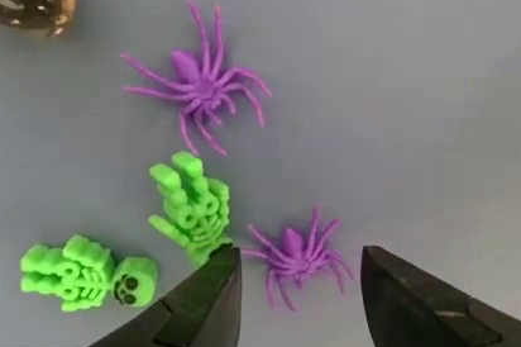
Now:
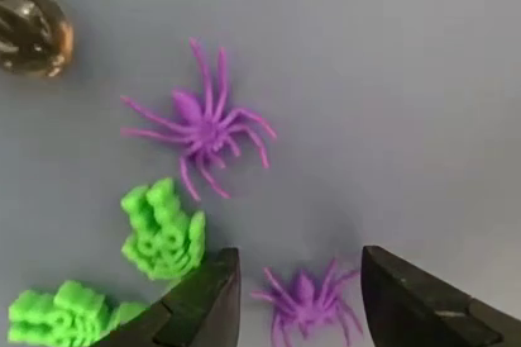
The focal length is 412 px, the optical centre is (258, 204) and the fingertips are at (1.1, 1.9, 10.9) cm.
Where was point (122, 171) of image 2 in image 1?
[125, 129]
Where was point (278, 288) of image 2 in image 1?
[267, 244]
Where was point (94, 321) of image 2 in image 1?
[100, 272]
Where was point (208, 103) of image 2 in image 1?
[205, 62]
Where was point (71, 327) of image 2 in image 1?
[79, 277]
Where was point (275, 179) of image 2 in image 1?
[269, 138]
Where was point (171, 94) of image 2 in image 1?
[170, 54]
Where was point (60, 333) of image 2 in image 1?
[69, 283]
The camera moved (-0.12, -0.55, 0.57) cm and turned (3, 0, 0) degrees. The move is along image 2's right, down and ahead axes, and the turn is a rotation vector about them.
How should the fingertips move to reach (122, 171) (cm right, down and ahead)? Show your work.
In image 1: (125, 129)
Lens distortion: small
Corrected for the turn = (125, 129) rotated by (-3, 0, 0) degrees = (126, 151)
Parallax in y = 151 - 171 = -20 px
Pixels from centre = 151 - 204 = -53 px
Depth = (focal length * move down - pixels from centre * move ahead) / parallax = (412 * (-0.55) - (-53) * 0.57) / (-20) = (-226.6 - (-30.21)) / (-20) = -196.39 / (-20) = 9.8 cm
Right of the camera = (x - centre x) * depth / focal length = (122 - 258) * 9.8 / 412 = -3.2 cm
Down from the camera = (y - centre y) * depth / focal length = (171 - 204) * 9.8 / 412 = -0.8 cm
Offset = (right, down, depth) - fingertips = (-3.2, -0.8, 9.8) - (1.1, 1.9, 10.9) = (-4.3, -2.7, -1.1) cm
Between the fingers? no
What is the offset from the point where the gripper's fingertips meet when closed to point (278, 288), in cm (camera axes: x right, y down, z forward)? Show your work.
In image 1: (267, 244)
Lens distortion: small
Corrected for the turn = (267, 244) rotated by (-3, 0, 0) degrees = (267, 266)
Parallax in y = 266 - 288 = -22 px
Pixels from centre = 266 - 204 = 62 px
Depth = (focal length * move down - pixels from centre * move ahead) / parallax = (412 * (-0.55) - 62 * 0.57) / (-22) = (-226.6 - 35.34) / (-22) = -261.94 / (-22) = 11.9 cm
Right of the camera = (x - centre x) * depth / focal length = (278 - 258) * 11.9 / 412 = 0.6 cm
Down from the camera = (y - centre y) * depth / focal length = (288 - 204) * 11.9 / 412 = 2.4 cm
Offset = (right, down, depth) - fingertips = (0.6, 2.4, 11.9) - (1.1, 1.9, 10.9) = (-0.5, 0.5, 1.0) cm
Between the fingers? maybe
